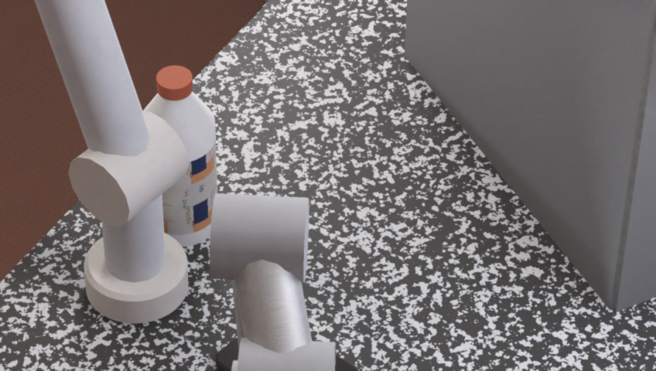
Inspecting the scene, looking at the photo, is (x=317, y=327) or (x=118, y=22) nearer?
(x=317, y=327)

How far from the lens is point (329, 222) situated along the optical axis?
6.625ft

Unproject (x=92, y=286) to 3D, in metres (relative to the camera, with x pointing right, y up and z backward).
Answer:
(-0.198, -0.085, -1.919)

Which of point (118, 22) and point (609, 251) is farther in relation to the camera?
point (118, 22)

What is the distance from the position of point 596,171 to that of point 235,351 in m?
0.334

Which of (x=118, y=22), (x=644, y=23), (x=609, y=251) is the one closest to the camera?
(x=644, y=23)

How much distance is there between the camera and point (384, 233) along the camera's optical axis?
2011 millimetres

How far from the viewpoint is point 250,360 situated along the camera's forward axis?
57.77 inches

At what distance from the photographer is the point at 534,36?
1914 millimetres

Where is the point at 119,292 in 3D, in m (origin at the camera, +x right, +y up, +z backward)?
(-0.174, -0.090, -1.908)

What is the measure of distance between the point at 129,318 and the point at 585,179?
0.401 metres

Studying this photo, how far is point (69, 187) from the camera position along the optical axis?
3277mm

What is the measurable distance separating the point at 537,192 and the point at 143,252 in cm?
35.9

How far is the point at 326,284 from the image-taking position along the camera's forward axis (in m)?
1.965

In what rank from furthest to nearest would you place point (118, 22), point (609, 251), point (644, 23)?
1. point (118, 22)
2. point (609, 251)
3. point (644, 23)

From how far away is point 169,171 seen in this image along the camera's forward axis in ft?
6.068

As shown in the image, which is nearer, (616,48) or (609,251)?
(616,48)

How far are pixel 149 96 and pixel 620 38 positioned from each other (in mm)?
1716

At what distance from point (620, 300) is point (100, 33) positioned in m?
0.504

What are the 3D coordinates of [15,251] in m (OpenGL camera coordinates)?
(-0.436, -0.092, -3.184)

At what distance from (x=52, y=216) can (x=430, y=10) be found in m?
1.257

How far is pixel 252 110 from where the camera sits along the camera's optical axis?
2.125 m

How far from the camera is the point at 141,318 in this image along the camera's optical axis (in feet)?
6.305
